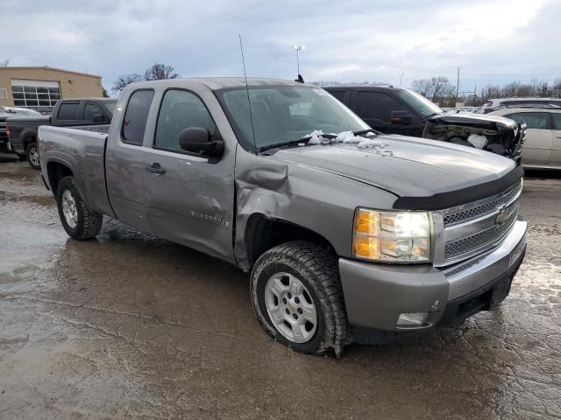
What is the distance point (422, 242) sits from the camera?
2668 millimetres

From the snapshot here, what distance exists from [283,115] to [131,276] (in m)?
2.28

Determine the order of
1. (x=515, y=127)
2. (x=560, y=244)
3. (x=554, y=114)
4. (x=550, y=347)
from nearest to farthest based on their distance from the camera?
(x=550, y=347)
(x=560, y=244)
(x=515, y=127)
(x=554, y=114)

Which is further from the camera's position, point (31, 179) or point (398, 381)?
point (31, 179)

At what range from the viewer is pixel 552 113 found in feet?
31.7

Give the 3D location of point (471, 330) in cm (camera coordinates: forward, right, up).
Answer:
(357, 144, -91)

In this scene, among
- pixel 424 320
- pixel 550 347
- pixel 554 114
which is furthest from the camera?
pixel 554 114

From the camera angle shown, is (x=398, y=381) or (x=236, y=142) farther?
(x=236, y=142)

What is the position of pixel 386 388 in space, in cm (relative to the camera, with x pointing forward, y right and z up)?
(292, 65, -110)

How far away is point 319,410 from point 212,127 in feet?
7.26

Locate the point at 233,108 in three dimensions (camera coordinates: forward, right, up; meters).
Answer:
(3.76, -0.37, 0.81)

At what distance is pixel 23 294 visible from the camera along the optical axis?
4363 millimetres

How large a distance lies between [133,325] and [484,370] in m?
2.57

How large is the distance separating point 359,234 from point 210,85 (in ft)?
6.58

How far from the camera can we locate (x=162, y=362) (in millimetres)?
3211

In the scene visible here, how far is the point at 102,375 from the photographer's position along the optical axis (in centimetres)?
307

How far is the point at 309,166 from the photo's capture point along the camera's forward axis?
3062 millimetres

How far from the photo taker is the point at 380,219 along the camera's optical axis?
8.77 ft

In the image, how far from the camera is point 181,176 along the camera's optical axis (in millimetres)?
3869

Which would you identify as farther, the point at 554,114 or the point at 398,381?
the point at 554,114

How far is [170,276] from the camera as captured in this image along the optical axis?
15.6 feet

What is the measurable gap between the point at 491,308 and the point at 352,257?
1017 mm

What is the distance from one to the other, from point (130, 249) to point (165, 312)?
192 cm
